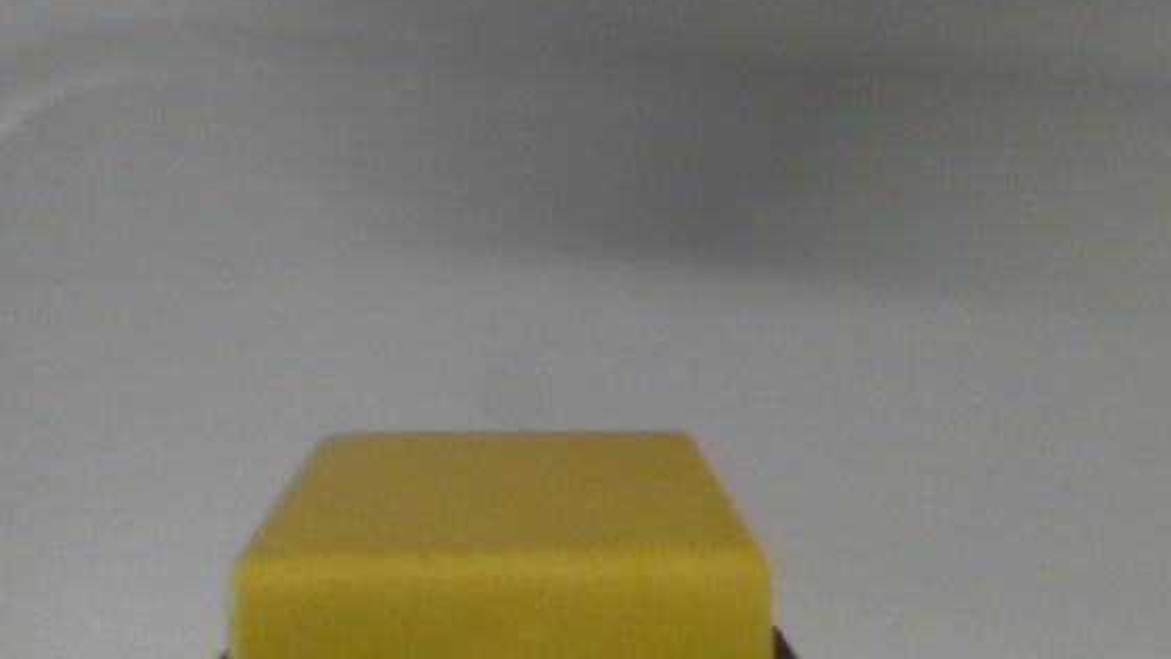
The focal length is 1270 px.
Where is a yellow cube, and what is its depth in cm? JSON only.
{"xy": [433, 578], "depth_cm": 10.0}
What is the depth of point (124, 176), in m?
0.24
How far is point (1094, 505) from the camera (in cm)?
24.8
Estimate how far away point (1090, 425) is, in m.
0.25
